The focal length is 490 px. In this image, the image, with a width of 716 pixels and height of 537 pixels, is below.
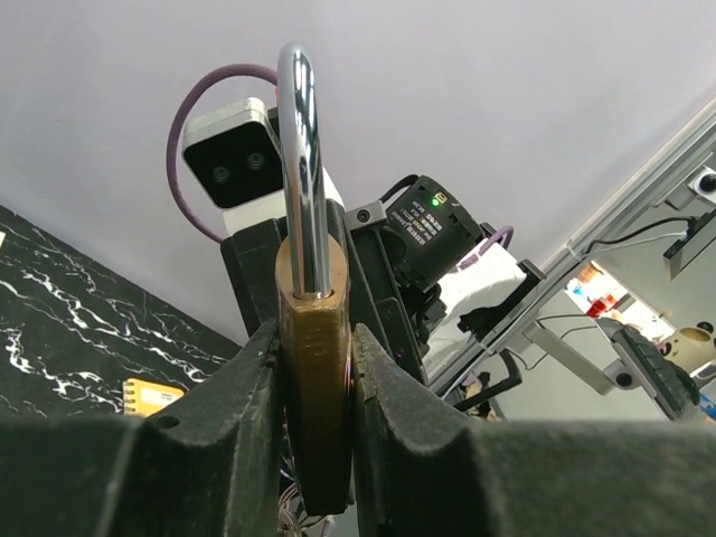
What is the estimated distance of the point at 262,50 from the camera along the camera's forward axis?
0.634 metres

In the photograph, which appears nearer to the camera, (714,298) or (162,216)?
(162,216)

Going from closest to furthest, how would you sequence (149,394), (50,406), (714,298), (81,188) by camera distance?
(50,406)
(149,394)
(81,188)
(714,298)

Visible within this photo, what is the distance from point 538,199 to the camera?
0.766m

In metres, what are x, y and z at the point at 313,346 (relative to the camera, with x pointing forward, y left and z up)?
(0.102, 0.009, -0.016)

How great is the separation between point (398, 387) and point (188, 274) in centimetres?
73.9

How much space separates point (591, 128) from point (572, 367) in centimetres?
39.8

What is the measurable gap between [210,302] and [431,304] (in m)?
0.531

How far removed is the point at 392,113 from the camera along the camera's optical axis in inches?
26.97

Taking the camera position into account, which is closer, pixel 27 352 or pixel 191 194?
pixel 27 352

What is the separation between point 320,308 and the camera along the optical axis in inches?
3.92

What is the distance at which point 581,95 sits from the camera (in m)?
0.697

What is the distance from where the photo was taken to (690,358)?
257.2 cm

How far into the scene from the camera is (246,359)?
0.106m

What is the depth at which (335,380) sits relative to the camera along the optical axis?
106 millimetres

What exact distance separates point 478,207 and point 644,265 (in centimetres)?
309.2

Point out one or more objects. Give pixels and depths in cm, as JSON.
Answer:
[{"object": "padlock", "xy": [313, 357], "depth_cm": 10.3}]

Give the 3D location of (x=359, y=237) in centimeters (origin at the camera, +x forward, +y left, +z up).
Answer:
(23.0, 0.0, 1.5)
